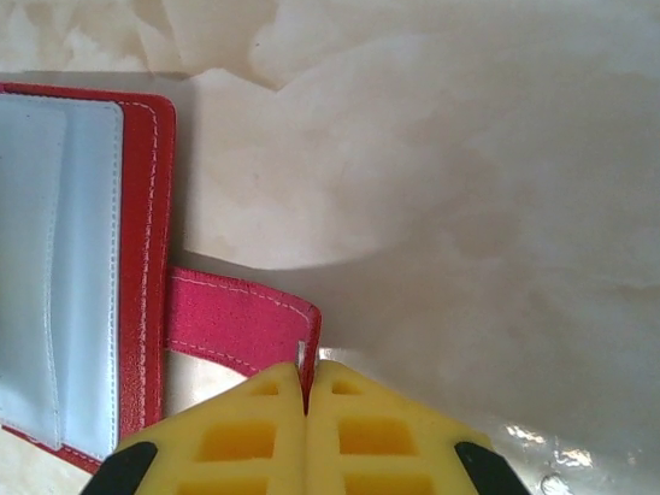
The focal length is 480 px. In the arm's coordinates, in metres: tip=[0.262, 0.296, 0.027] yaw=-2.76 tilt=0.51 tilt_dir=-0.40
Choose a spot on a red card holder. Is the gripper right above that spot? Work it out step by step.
Red card holder: pixel (247, 326)
Where the gripper would land: (336, 355)
Error right in the picture: about -0.022 m
Error up in the picture: about 0.004 m
Picture right, in the arm's axes = (cos(yaw), sin(yaw)) = (cos(-2.76), sin(-2.76)) = (-0.928, -0.372)
Picture up, in the arm's axes = (-sin(yaw), cos(yaw)) = (0.372, -0.928)
Move = error right * picture right + error up * picture up = -0.022 * (-0.928, -0.372) + 0.004 * (0.372, -0.928) = (0.022, 0.004) m
Goal = tip + move = (0.262, 0.296) + (0.022, 0.004) = (0.284, 0.300) m
Length of the move = sqrt(0.022^2 + 0.004^2) = 0.022 m
Lined up (within 0.02 m)? 0.022 >= 0.02, so no
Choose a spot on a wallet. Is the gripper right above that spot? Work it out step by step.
Wallet: pixel (54, 175)
Where the gripper would land: (336, 355)
Error right in the picture: about -0.074 m
Error up in the picture: about 0.041 m
Picture right, in the arm's axes = (cos(yaw), sin(yaw)) = (cos(-2.76), sin(-2.76)) = (-0.928, -0.372)
Picture up, in the arm's axes = (-sin(yaw), cos(yaw)) = (0.372, -0.928)
Move = error right * picture right + error up * picture up = -0.074 * (-0.928, -0.372) + 0.041 * (0.372, -0.928) = (0.084, -0.011) m
Goal = tip + move = (0.262, 0.296) + (0.084, -0.011) = (0.346, 0.285) m
Length of the move = sqrt(0.084^2 + (-0.011)^2) = 0.085 m
Lined up (within 0.02 m)? 0.085 >= 0.02, so no
